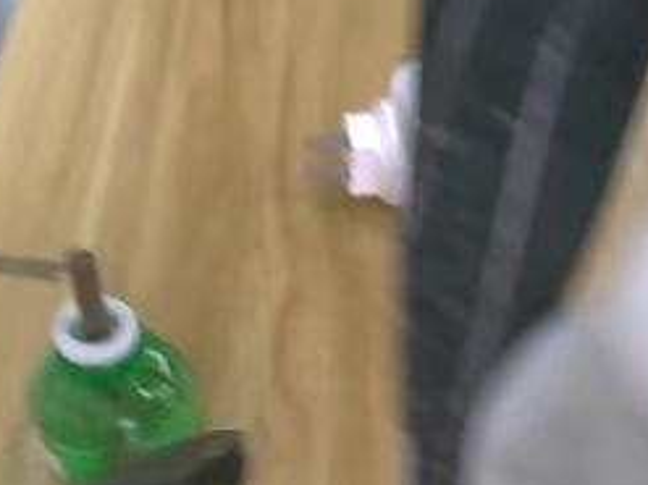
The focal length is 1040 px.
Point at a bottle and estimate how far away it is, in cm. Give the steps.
Location: (111, 386)
Edge pixels: (32, 389), (155, 334)
Size in pixels = √((155 - 32)² + (389 - 334)²) = 135 px
Physical size ≈ 3.6 cm
Distance = focal length × physical size / size in pixels = 1040 × 3.6 / 135 = 27.7 cm
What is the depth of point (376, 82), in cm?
43.1
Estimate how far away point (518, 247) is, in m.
0.071
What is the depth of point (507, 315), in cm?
7.1
